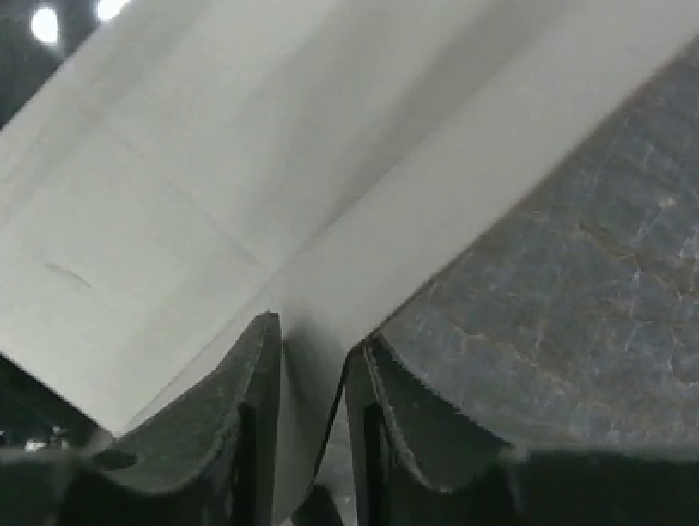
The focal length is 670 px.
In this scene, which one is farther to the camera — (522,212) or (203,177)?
(522,212)

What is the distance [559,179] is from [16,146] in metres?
0.192

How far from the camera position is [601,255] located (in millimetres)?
276

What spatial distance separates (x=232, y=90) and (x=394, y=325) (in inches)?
4.19

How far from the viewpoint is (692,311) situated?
296mm

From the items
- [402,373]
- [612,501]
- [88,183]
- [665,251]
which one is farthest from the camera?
[665,251]

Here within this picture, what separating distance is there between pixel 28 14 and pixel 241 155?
0.076 meters

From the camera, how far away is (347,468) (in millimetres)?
267

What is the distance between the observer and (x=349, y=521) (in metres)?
0.275

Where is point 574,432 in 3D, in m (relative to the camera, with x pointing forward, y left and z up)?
(0.296, -0.097, -0.073)

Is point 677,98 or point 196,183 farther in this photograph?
point 677,98

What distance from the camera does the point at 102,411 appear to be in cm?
18.3

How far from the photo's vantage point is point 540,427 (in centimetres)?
29.0

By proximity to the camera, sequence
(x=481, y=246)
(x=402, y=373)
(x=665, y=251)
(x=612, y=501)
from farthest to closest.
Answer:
(x=665, y=251) → (x=481, y=246) → (x=402, y=373) → (x=612, y=501)

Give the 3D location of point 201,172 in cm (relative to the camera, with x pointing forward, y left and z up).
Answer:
(20.7, 4.6, 2.8)

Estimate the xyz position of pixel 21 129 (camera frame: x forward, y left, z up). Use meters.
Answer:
(0.198, 0.100, 0.041)

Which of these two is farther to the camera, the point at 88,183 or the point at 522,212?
the point at 522,212

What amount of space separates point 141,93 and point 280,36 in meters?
0.047

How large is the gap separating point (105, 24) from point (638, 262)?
0.729ft

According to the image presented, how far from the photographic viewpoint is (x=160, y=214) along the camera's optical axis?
8.03 inches

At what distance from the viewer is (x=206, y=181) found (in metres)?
0.207

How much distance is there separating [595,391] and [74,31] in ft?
0.804

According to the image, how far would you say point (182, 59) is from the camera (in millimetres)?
205
